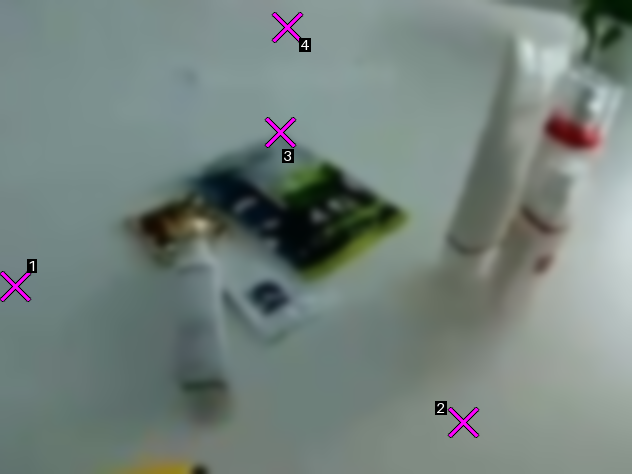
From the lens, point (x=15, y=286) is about 30.8 centimeters away.
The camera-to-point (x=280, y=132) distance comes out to 50.8 centimeters.
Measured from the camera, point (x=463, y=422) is 26.8 centimeters away.
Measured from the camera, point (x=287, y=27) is 80.2 centimeters away.
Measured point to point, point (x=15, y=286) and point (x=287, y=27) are 64.4 centimeters apart.
